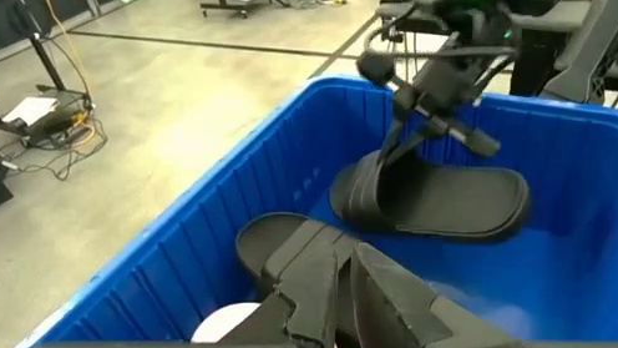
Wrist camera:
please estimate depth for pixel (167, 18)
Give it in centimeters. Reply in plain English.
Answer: Along the camera's viewing axis, pixel (167, 18) is 440 centimeters out.
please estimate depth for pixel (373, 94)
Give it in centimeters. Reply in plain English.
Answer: Along the camera's viewing axis, pixel (373, 94) is 59 centimeters out.
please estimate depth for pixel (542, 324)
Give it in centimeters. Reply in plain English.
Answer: Along the camera's viewing axis, pixel (542, 324) is 47 centimeters out.
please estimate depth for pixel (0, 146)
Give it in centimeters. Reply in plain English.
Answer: Along the camera's viewing axis, pixel (0, 146) is 264 centimeters out.
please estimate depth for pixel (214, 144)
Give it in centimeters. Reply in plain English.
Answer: Along the camera's viewing axis, pixel (214, 144) is 237 centimeters out.
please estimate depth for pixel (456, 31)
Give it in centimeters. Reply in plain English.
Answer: Along the camera's viewing axis, pixel (456, 31) is 43 centimeters out.
